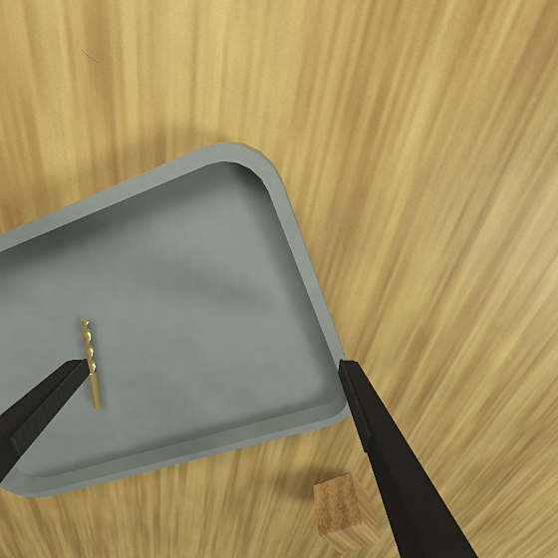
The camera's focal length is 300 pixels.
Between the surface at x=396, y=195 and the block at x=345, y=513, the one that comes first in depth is the surface at x=396, y=195.
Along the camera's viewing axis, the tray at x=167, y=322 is 14 cm out.
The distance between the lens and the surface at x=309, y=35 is 10 cm.
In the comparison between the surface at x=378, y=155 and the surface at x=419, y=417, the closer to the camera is the surface at x=378, y=155.
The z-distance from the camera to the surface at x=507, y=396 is 17 cm.
